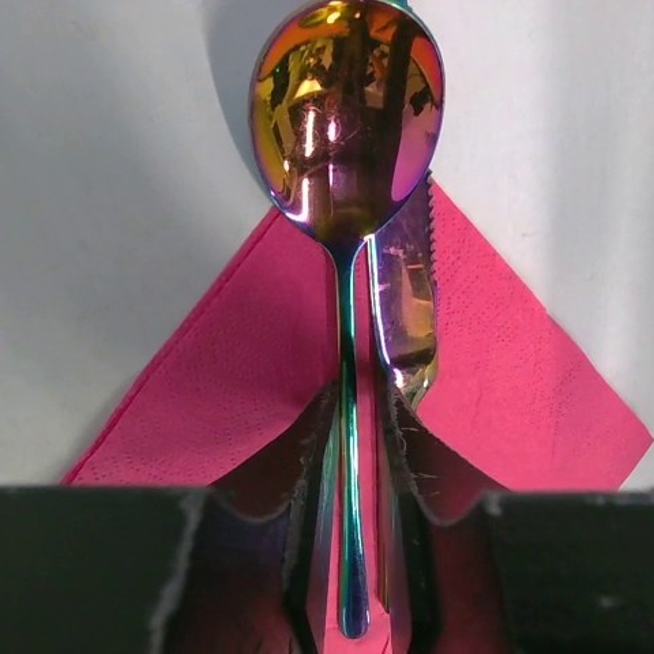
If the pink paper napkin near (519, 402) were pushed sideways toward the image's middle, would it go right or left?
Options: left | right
left
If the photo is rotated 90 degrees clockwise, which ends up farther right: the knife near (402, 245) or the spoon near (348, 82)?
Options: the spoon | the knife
the spoon
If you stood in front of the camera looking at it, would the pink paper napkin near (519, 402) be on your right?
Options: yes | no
no
